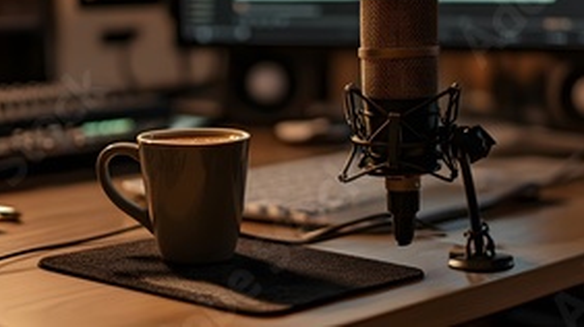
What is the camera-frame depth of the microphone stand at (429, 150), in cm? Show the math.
Opposite edges: (456, 84), (456, 269)
Real size across the view ≈ 13.7 cm
Size in the image = 269 - 84 = 185 px
Focal length ≈ 1400 px
Depth = focal length * real size / size in the image = 1400 * 13.7 / 185 = 103.7 cm
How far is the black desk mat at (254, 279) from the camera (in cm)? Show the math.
Opposite edges: (39, 262), (422, 274)
Real size across the view ≈ 27.8 cm
Size in the image = sqrt((422 - 39)^2 + (274 - 262)^2) = 383 px
Depth = focal length * real size / size in the image = 1400 * 27.8 / 383 = 101.6 cm
